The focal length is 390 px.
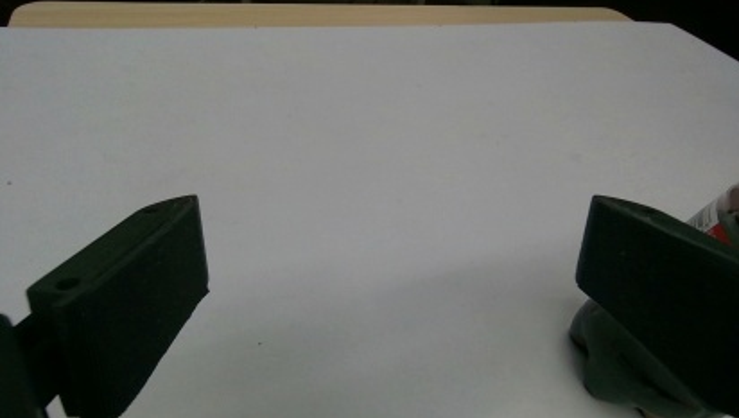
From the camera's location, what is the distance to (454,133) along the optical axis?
0.977ft

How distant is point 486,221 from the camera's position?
9.60 inches

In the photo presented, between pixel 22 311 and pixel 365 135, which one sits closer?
pixel 22 311

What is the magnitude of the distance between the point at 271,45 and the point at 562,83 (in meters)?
0.281

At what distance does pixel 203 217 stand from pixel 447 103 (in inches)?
8.44

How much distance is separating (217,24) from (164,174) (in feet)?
0.690

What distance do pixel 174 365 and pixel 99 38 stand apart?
270mm

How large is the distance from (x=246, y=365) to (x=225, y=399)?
0.015 metres

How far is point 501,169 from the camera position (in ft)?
0.918

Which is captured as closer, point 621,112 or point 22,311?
point 22,311

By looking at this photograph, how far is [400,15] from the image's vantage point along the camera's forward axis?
44.7 cm

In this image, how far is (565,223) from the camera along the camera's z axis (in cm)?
25.6

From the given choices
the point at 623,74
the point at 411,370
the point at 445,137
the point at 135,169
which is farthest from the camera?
the point at 623,74

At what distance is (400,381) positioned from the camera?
17.1 centimetres

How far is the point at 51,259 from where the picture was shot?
0.174m

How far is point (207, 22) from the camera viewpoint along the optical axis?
358 mm

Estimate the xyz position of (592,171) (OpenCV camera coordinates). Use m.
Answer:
(0.171, -0.029, 0.298)

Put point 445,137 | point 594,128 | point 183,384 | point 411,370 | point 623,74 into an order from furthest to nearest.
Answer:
point 623,74
point 594,128
point 445,137
point 411,370
point 183,384

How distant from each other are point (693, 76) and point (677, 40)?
0.111 metres

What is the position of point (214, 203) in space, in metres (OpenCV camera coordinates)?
(-0.085, -0.003, 0.212)

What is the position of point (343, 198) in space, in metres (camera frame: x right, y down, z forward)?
(-0.016, -0.007, 0.234)

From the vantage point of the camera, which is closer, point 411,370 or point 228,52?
point 411,370

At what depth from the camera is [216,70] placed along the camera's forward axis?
292 millimetres
